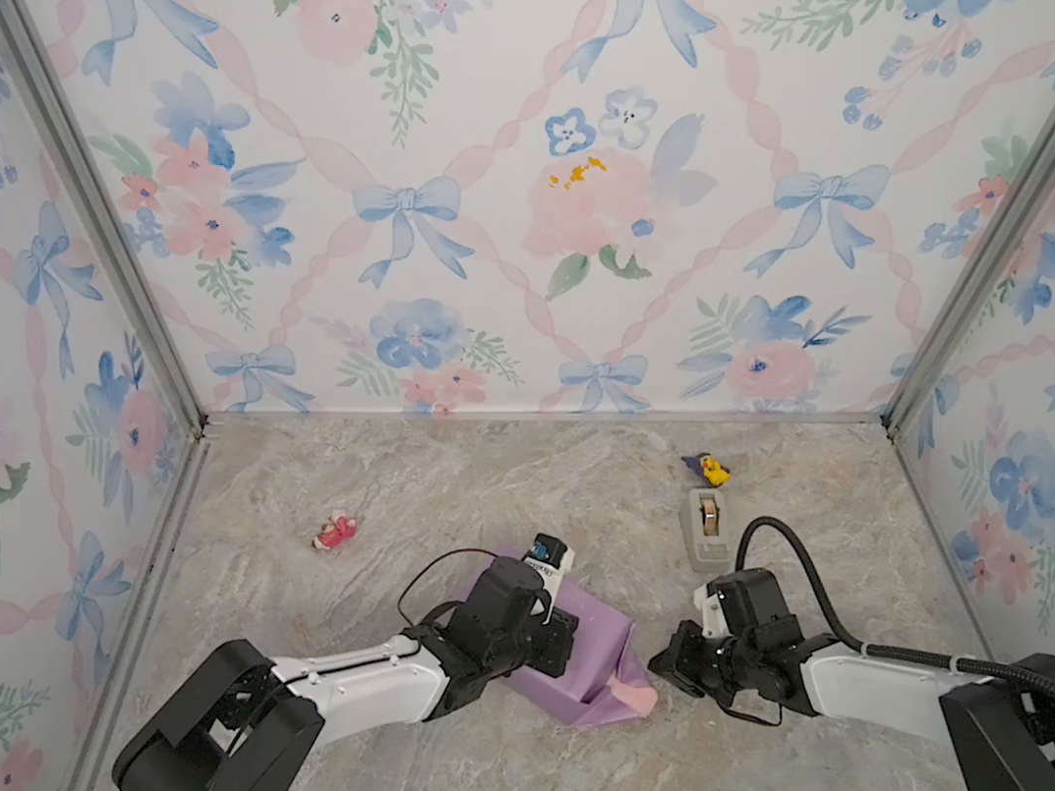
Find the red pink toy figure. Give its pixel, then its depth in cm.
(340, 528), 106.6 cm
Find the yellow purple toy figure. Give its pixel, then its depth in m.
(715, 474), 1.145 m
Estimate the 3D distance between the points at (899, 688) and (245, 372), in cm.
104.5
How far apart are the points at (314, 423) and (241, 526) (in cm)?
23.4
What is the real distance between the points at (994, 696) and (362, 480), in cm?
88.5
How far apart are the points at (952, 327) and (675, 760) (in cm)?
77.4
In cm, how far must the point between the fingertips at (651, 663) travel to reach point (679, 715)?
7.2
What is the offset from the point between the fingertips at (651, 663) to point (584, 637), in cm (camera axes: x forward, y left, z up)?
-4.3, 9.1, 4.3
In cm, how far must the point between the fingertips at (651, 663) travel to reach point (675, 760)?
12.0
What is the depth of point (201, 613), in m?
1.006
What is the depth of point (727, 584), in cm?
78.2
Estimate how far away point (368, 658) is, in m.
0.586
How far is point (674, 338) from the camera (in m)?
1.170
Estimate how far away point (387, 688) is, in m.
0.575
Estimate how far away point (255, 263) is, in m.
1.062
